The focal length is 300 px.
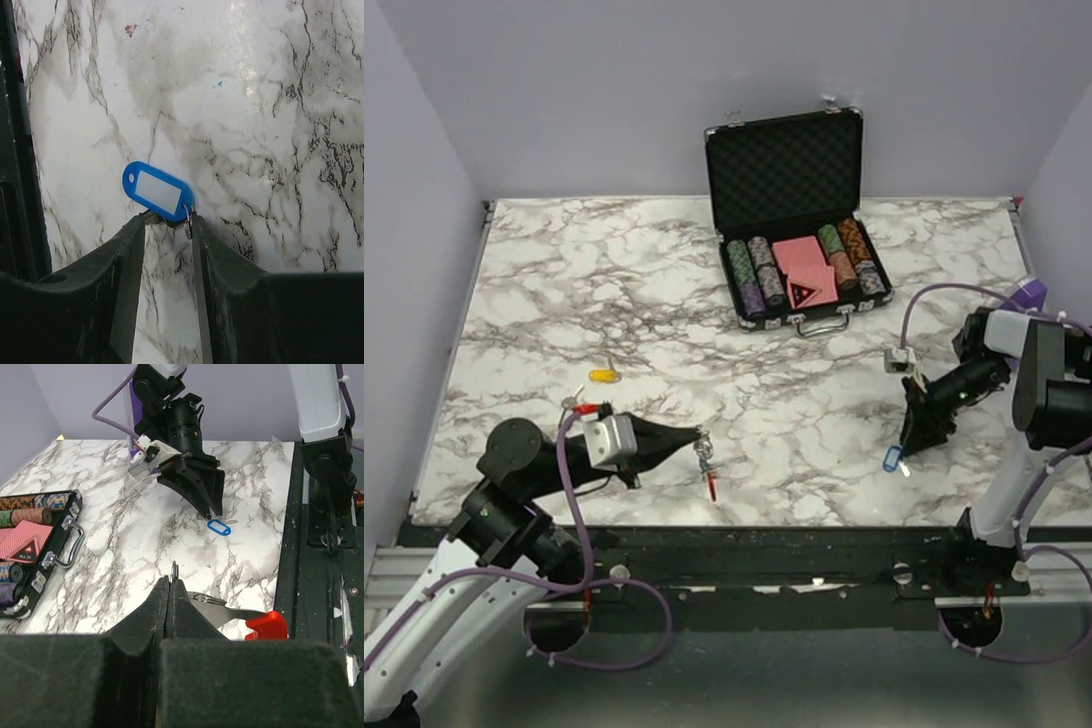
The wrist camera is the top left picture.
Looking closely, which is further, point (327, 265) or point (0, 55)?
point (0, 55)

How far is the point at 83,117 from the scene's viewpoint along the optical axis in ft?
0.62

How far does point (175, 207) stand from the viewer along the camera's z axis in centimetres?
15.5

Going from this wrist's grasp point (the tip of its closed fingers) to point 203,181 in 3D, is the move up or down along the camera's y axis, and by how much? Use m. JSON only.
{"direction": "up", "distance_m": 0.021}

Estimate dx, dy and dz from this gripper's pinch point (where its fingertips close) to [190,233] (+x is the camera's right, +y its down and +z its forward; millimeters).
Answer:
(11, 6, 4)

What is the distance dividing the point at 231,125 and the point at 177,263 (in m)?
0.08

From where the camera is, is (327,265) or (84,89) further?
(84,89)

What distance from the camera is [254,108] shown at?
13.1 cm

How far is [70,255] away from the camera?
0.21m

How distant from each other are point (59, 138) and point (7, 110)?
7.3 cm

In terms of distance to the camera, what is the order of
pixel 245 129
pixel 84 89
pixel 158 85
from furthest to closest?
pixel 84 89
pixel 158 85
pixel 245 129

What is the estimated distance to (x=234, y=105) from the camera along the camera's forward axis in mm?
136

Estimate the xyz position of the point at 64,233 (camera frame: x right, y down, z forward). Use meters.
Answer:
(-0.085, 0.038, 0.214)

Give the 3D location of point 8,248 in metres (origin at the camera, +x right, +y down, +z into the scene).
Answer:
(-0.146, 0.056, 0.247)

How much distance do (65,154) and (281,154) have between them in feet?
0.47

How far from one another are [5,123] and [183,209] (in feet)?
0.61

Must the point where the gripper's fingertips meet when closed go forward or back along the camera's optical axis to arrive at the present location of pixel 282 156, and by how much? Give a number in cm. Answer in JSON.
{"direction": "back", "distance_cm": 2.2}

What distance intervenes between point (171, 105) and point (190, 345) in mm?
131

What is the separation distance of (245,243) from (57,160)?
0.14 meters

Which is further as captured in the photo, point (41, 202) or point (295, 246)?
point (41, 202)

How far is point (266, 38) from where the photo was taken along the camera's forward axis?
126 millimetres

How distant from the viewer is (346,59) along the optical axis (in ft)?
0.36

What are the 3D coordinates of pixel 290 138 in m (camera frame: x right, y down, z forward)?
(0.045, -0.018, 0.125)

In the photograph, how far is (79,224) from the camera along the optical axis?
0.668ft

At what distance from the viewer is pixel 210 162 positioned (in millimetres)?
146

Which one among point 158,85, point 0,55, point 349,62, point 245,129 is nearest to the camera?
point 349,62

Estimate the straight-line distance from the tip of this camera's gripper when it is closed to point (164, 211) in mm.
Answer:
11
